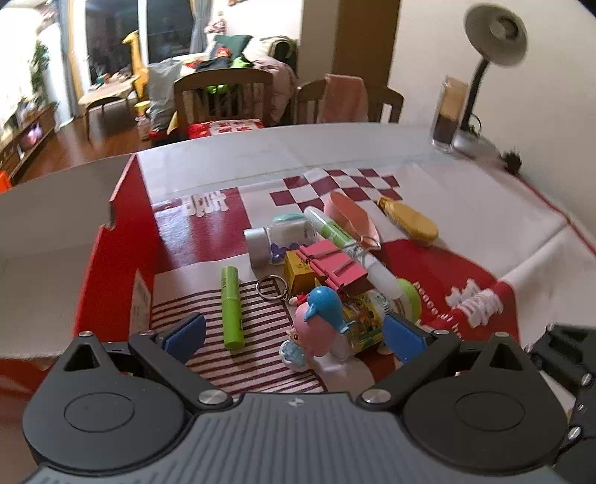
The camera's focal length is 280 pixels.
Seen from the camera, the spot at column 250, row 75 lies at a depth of 106.1 centimeters.
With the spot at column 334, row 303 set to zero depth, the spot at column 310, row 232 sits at 11.0 centimeters.
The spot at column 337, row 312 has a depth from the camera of 17.5 centimeters.
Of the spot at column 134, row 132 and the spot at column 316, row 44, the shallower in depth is the spot at column 316, row 44.
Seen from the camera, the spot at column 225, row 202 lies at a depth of 35.6 centimeters.
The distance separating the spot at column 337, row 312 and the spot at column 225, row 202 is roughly 23.9 centimeters.
